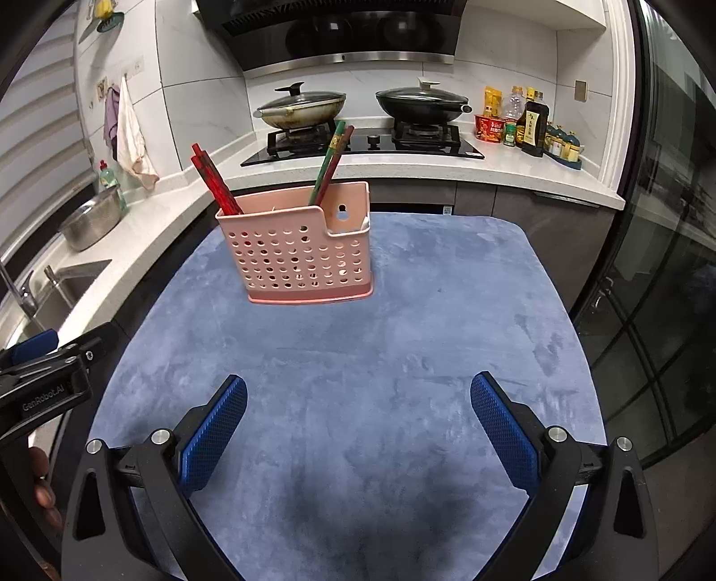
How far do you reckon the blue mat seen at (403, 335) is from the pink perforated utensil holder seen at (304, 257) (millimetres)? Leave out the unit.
153
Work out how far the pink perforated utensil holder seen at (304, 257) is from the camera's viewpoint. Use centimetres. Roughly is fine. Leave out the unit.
33
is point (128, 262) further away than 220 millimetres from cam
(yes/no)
Yes
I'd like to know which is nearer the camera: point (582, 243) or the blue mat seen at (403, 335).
blue mat seen at (403, 335)
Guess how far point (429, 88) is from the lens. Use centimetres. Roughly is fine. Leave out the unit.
70
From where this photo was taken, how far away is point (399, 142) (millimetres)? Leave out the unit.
794
